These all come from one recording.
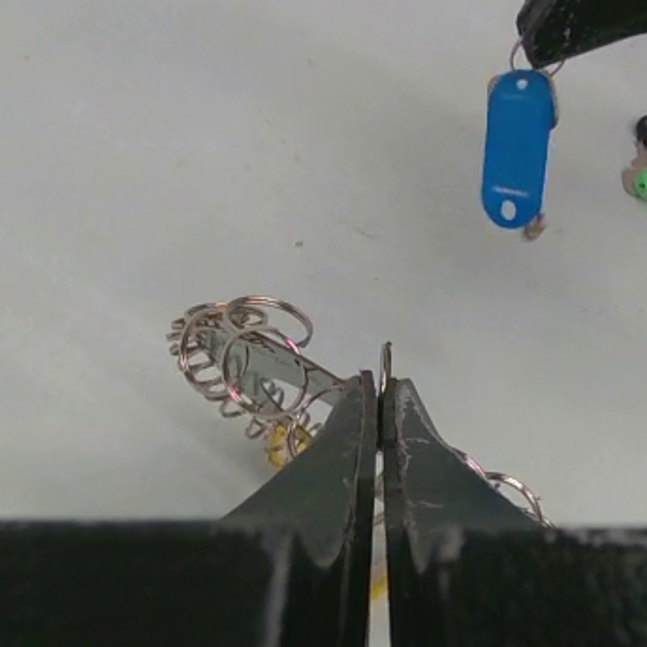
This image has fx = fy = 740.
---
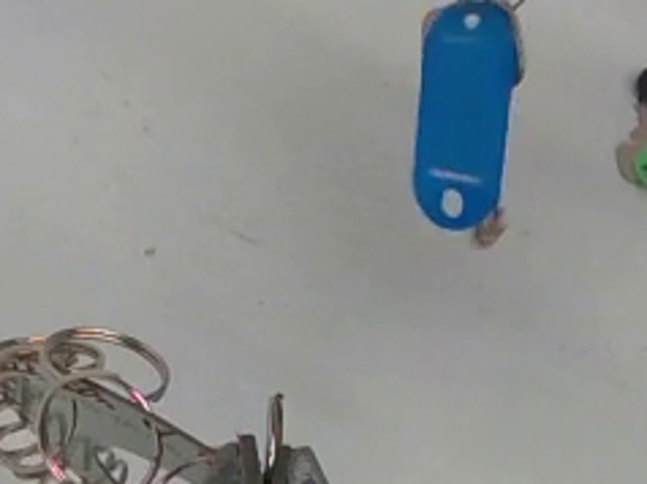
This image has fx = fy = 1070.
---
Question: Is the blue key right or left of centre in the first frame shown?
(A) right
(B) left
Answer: A

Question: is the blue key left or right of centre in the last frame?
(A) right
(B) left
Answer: A

